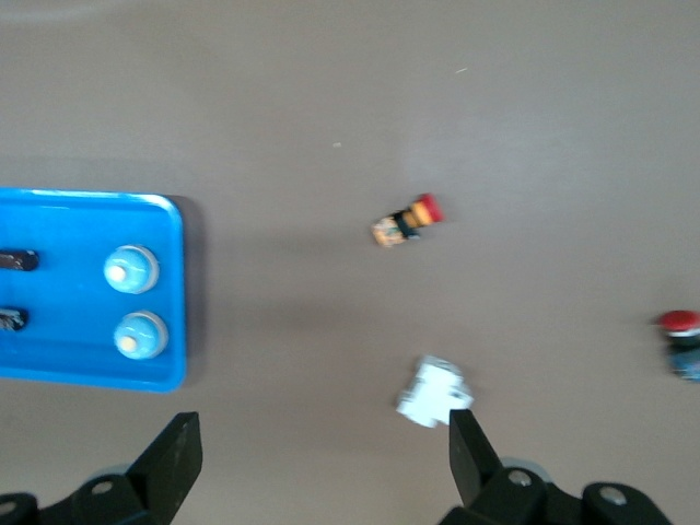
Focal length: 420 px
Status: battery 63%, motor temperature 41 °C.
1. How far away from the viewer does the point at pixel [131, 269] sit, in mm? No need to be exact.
Depth: 533 millimeters.
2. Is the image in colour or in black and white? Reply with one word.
Colour
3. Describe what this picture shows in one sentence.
Black gripper fingers reach in over a grey-brown surface with a blue tray holding two light blue rounded items and two dark ones, while a small red-topped item, a white item and a dark item with a red top lie outside it.
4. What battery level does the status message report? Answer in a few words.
63%
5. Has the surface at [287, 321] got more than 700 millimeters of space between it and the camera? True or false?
False
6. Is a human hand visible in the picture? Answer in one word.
No
